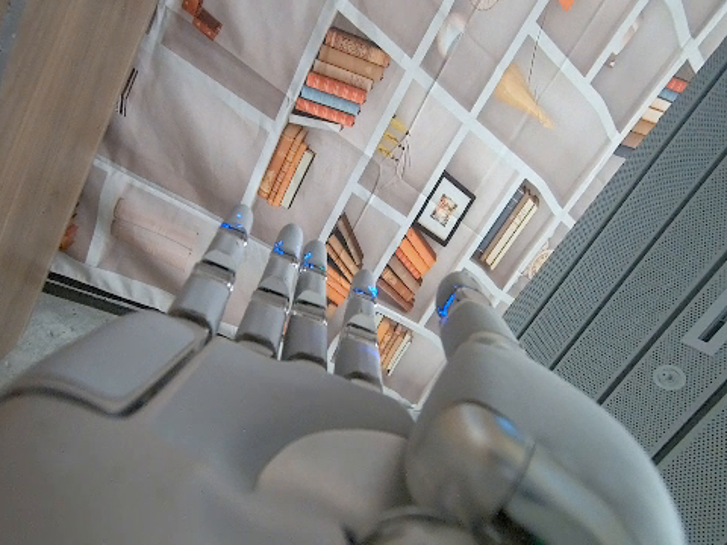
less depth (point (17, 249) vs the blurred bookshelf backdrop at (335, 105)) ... point (17, 249)
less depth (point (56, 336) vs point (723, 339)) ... point (56, 336)
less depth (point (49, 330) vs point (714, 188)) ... point (49, 330)
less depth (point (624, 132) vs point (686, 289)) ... point (624, 132)
